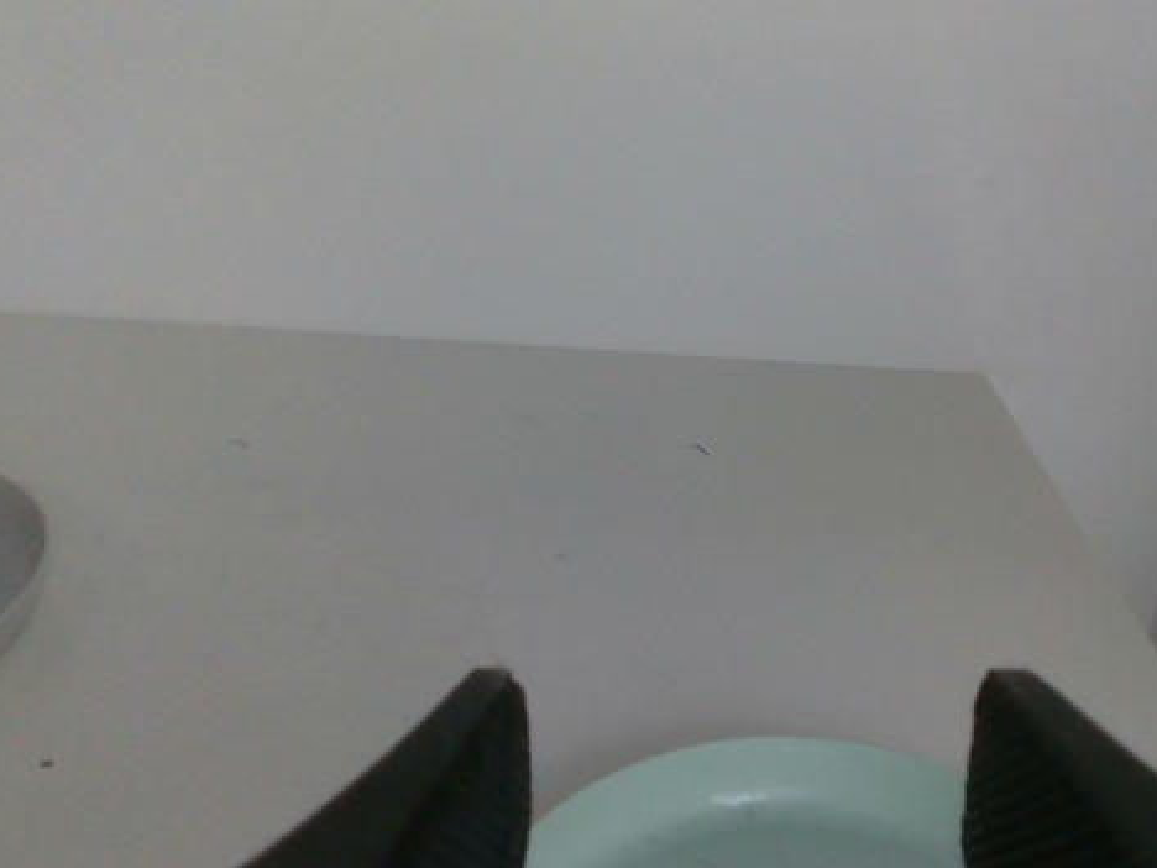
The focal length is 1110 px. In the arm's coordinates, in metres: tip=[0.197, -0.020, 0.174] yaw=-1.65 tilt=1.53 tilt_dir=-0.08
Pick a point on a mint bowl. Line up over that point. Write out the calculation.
Mint bowl: pixel (747, 829)
Going straight down, the gripper lands: below the image
Gap right in the image ≈ 0.013 m
Gap up in the image ≈ 0.161 m
Image right, in the arm's axes = (cos(yaw), sin(yaw)) = (cos(-1.65), sin(-1.65)) = (-0.079, -0.997)
Image up, in the arm's axes = (-sin(yaw), cos(yaw)) = (0.997, -0.079)
Move = gap right × image right + gap up × image up = 0.013 × (-0.079, -0.997) + 0.161 × (0.997, -0.079) = (0.159, -0.026) m
Goal = tip + move = (0.197, -0.020) + (0.159, -0.026) = (0.356, -0.046) m
Distance to move = √(0.159² + (-0.026)²) = 0.161 m
Lined up before the move (within 0.02 m)? 0.161 ≥ 0.02, so no
